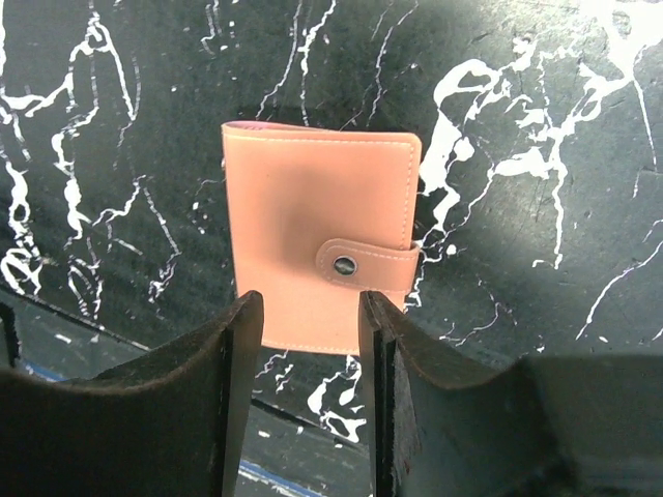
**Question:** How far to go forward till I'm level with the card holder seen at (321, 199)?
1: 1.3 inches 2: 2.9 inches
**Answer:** 1: 1.3 inches

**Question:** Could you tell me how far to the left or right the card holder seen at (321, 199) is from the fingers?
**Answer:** Right by 0.2 inches.

